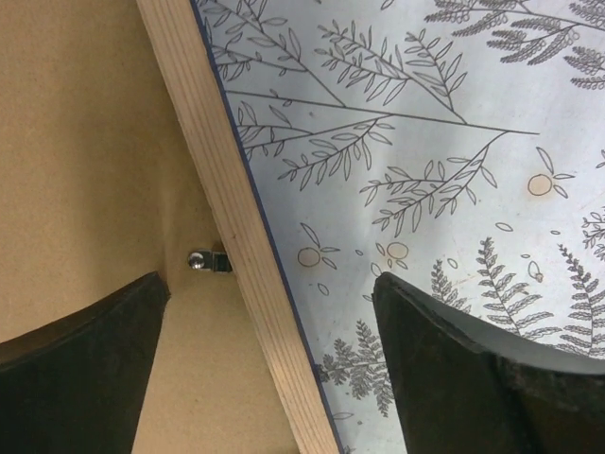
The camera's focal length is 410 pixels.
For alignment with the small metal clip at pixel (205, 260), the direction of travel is left.
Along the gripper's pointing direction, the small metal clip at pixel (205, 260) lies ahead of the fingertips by 0.9 cm.
